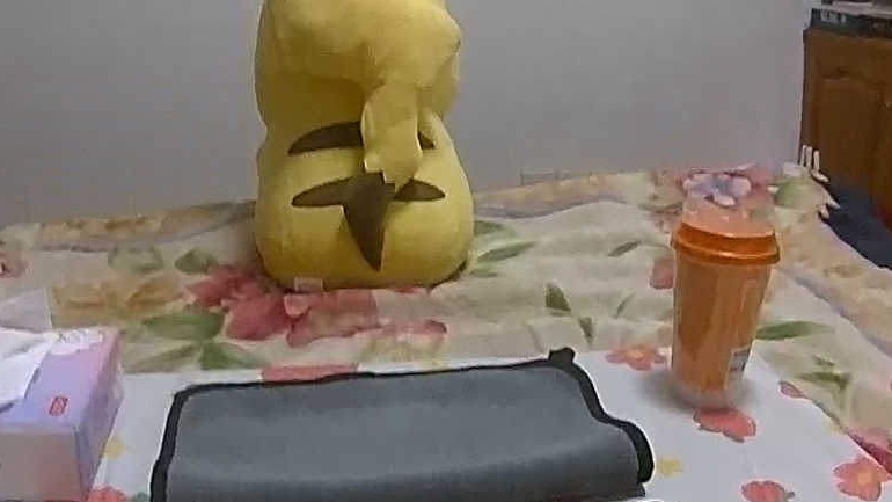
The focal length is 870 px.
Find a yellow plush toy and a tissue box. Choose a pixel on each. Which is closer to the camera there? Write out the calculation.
Yellow plush toy: at (362, 186), depth ~ 82.4 cm
Tissue box: at (39, 448), depth ~ 49.0 cm
Depths: 49.0 < 82.4
Answer: tissue box
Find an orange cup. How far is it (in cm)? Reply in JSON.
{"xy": [722, 248], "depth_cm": 55.6}
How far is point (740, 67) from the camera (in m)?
1.887
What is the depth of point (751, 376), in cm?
64.5
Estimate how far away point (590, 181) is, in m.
1.186
